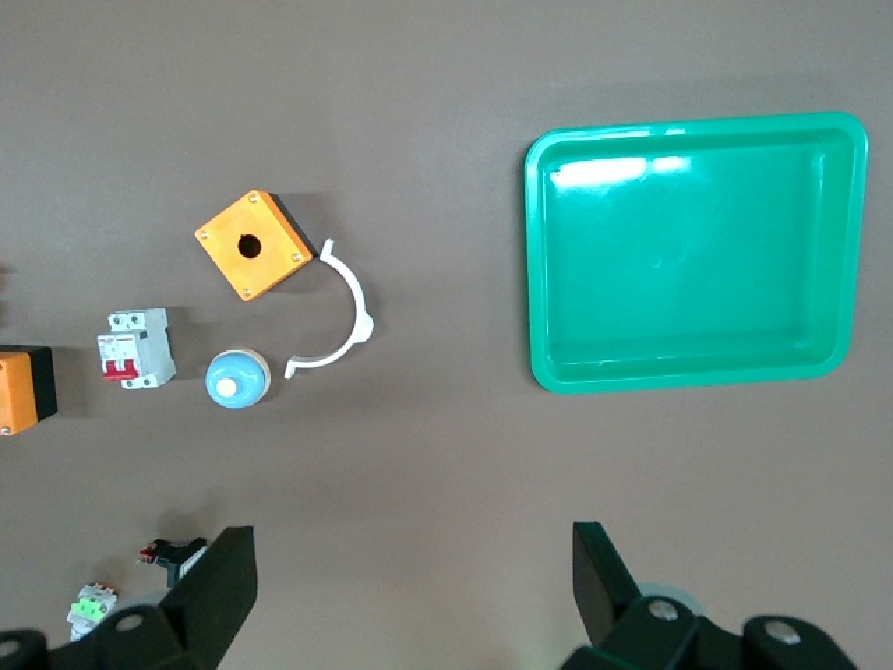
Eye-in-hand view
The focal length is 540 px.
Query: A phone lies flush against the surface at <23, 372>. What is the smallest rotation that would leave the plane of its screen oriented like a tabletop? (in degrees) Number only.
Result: 89
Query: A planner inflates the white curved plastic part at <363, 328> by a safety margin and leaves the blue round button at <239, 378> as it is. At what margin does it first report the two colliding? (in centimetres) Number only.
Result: 1.6
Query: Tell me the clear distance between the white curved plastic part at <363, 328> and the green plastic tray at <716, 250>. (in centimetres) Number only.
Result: 16.0
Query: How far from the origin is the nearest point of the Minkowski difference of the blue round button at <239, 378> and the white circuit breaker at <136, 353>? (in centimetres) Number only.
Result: 3.9
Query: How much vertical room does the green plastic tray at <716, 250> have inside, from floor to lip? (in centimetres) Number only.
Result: 2.4
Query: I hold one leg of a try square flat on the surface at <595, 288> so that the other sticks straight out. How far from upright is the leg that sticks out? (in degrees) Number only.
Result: 0
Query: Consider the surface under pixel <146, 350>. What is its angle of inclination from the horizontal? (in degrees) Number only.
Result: 87
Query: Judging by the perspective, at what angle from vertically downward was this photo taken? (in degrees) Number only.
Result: 12
